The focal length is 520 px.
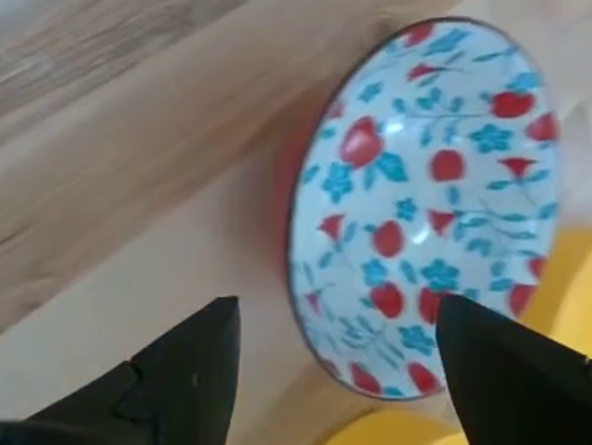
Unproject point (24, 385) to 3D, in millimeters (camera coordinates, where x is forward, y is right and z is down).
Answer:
(156, -84, 50)

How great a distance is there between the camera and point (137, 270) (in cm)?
16.9

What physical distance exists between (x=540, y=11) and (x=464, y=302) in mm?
214

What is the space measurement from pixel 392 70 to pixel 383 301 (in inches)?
3.42

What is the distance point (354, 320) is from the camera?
190 mm

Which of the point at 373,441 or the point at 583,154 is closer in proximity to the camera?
the point at 373,441

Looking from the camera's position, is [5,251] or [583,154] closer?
[5,251]

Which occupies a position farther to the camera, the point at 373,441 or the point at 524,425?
the point at 373,441

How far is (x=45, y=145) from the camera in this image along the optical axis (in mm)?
148

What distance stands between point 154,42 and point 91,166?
43mm

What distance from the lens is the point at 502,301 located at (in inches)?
7.64

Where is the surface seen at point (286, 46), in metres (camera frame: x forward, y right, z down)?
(0.183, -0.003, -0.062)

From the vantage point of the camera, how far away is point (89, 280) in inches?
6.35

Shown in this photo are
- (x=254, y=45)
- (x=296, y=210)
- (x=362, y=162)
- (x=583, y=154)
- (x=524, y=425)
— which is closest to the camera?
(x=524, y=425)

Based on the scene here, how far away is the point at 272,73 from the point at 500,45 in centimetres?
7.5

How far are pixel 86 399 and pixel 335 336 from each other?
113mm

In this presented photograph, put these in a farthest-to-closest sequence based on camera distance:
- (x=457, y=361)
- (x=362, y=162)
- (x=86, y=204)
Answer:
1. (x=362, y=162)
2. (x=86, y=204)
3. (x=457, y=361)

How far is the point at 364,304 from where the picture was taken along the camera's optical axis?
0.198m

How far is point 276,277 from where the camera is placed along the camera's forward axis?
199 millimetres

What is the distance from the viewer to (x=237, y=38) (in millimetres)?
173

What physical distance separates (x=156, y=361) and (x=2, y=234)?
9.8 cm

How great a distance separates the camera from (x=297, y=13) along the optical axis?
0.601 ft

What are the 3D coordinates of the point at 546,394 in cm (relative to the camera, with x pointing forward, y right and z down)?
(6.8, 3.4, 2.3)
